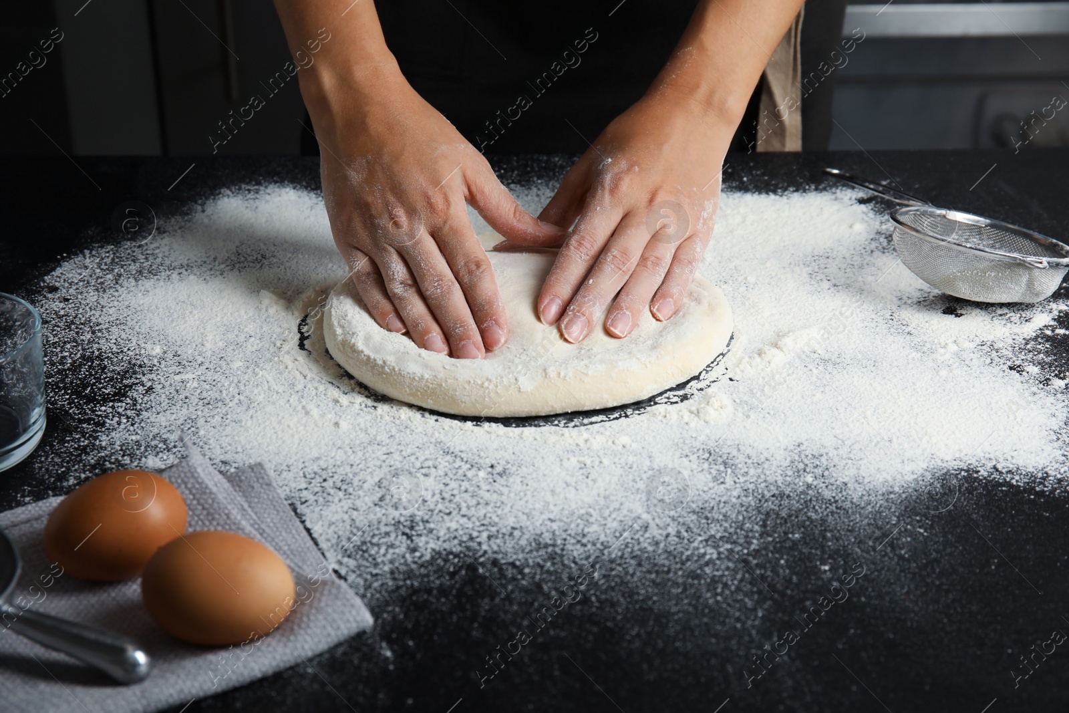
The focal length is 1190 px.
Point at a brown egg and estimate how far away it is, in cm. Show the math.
Pixel: (217, 588)
Opposite edges: (141, 584), (295, 593)
Span in pixels = √((295 - 141)² + (593 - 584)²) = 154 px
True span ≈ 5.9 cm
Distance = focal length · true span / span in pixels = 1190 · 5.9 / 154 = 45.6 cm
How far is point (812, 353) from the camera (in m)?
0.648
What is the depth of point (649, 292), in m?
0.643
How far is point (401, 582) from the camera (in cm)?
50.2
